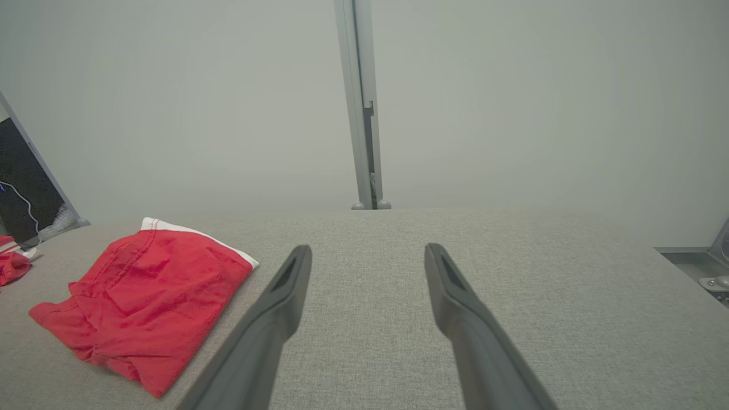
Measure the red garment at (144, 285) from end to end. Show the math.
True size ≈ 15.6 cm
Edges: (90, 362), (186, 227)
Size in the image = sqrt((186 - 90)^2 + (362 - 227)^2) = 166 px
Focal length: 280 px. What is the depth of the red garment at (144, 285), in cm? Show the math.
Depth = focal length * true size / size in the image = 280 * 15.6 / 166 = 26.3 cm
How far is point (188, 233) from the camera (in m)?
0.329
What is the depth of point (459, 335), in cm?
7.6
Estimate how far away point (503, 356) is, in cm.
6.4
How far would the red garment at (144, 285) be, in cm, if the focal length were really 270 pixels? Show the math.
Depth = focal length * true size / size in the image = 270 * 15.6 / 166 = 25.4 cm
